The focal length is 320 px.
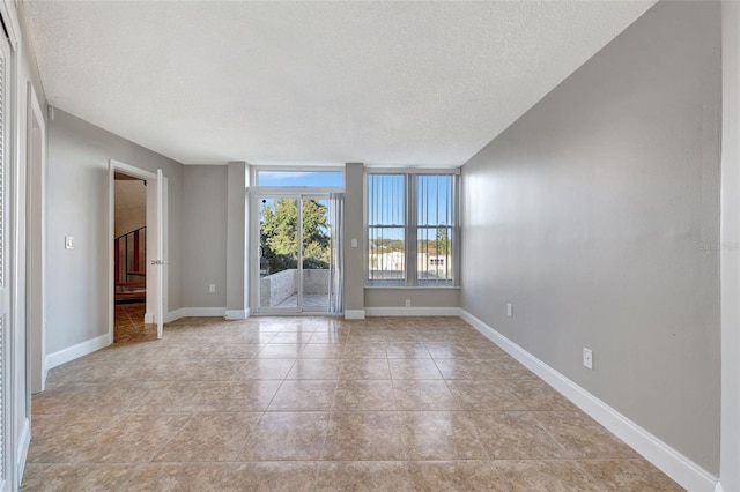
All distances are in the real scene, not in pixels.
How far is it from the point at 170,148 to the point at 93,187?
3.56 feet

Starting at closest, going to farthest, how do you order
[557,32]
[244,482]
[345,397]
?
[244,482] → [557,32] → [345,397]

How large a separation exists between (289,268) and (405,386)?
312 centimetres

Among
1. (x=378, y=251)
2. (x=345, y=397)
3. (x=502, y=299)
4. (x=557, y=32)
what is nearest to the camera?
(x=557, y=32)

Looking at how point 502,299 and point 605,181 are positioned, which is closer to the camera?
point 605,181

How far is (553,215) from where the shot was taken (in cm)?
254

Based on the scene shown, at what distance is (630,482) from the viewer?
1523mm

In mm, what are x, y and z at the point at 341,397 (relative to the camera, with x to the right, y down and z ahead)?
(-210, 1126, 2346)

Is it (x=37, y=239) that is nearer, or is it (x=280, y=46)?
(x=280, y=46)

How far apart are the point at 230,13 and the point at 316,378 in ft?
8.57

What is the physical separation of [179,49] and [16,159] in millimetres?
1114

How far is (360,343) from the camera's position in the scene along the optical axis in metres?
3.66

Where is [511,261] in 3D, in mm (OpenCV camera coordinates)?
(1465, 161, 3275)

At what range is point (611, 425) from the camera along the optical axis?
1.93m

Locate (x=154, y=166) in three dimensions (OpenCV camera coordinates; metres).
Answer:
(-2.94, -1.08, 4.32)

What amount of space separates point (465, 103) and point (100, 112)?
3.45m

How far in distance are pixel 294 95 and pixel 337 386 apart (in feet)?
7.93

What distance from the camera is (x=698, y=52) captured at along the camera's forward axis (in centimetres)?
145

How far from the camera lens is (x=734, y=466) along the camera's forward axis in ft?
4.21

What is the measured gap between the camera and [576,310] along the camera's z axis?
226 centimetres

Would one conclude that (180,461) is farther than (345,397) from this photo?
No

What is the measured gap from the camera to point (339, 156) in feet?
14.7

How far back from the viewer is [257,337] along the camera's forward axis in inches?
154
